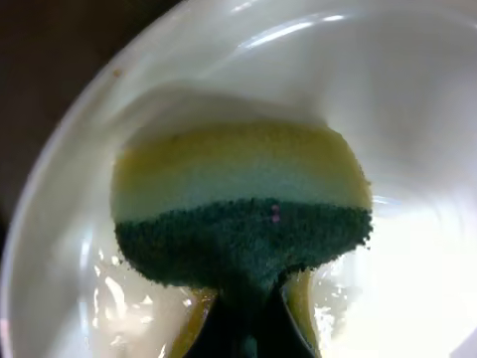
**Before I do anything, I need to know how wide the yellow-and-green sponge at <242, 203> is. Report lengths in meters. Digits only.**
0.046

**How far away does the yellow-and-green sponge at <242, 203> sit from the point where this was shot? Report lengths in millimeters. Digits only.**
81

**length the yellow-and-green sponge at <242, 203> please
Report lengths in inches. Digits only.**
3.0

